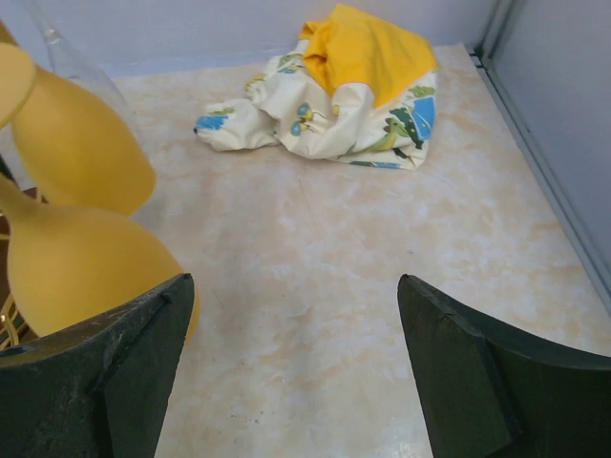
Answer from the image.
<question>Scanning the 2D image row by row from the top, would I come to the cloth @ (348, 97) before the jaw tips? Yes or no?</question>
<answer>yes</answer>
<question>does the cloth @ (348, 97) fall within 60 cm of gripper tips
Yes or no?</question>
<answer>yes</answer>
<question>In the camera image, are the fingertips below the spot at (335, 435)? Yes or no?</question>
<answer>no</answer>
